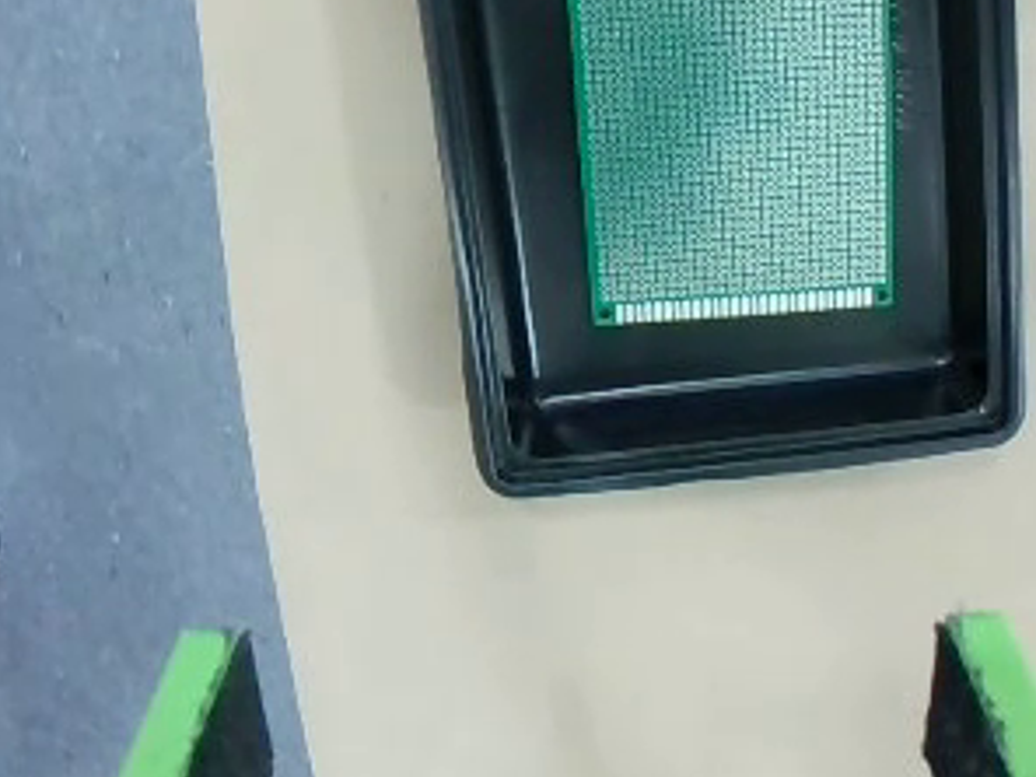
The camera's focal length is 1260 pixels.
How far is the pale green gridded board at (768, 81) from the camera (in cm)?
31.6
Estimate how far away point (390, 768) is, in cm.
38.5
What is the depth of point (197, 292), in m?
1.263
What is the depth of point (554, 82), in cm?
31.1
